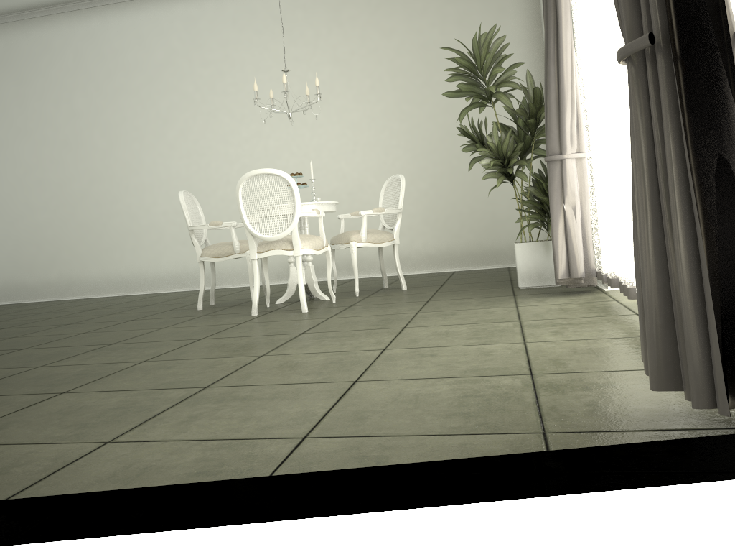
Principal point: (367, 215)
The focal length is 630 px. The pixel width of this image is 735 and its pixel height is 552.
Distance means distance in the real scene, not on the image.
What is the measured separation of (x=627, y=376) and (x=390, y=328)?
160 cm

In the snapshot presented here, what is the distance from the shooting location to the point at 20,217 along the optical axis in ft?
28.7

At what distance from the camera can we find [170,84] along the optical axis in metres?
8.32

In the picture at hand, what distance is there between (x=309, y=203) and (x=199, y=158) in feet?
11.6

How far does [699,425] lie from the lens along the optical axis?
1.51 m

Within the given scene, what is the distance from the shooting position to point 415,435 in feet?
5.32

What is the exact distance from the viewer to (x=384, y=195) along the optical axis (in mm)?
6112

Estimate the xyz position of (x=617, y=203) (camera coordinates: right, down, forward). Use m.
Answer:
(1.27, -0.06, 3.23)

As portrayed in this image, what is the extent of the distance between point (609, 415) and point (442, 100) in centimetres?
624

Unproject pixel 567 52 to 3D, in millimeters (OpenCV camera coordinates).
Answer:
(1221, -1000, 3871)

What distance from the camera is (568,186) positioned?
4214mm

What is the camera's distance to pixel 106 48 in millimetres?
8520

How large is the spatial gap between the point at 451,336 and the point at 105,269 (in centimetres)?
669

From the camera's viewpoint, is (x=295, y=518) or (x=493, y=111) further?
(x=493, y=111)

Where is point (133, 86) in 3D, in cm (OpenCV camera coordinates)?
(-311, -172, 843)

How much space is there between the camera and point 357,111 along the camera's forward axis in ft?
25.6

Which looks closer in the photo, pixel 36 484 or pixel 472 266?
pixel 36 484

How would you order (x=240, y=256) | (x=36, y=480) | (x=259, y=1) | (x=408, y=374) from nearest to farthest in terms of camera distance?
(x=36, y=480), (x=408, y=374), (x=240, y=256), (x=259, y=1)

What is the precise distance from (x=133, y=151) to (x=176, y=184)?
77cm

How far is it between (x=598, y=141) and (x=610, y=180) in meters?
0.33

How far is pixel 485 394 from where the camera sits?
195 centimetres

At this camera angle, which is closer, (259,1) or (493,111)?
(493,111)

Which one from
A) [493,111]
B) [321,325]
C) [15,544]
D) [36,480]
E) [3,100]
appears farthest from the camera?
[3,100]
